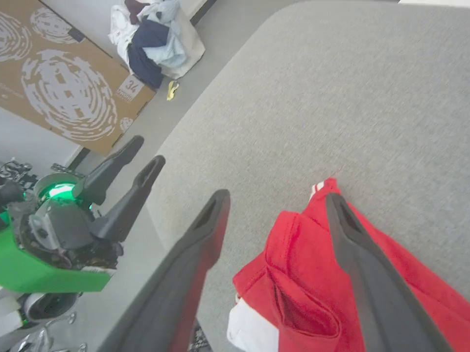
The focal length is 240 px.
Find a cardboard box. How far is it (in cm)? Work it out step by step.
Pixel: (38, 83)
Endpoints: (20, 116), (66, 22)
Apparent size = sqrt((66 - 20)**2 + (116 - 22)**2) = 105 px
Actual size ~ 62.2 cm
Distance = focal length * actual size / apparent size = 240 * 62.2 / 105 = 142.2 cm
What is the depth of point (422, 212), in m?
0.20
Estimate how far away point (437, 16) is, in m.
0.29
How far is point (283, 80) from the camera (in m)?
0.37
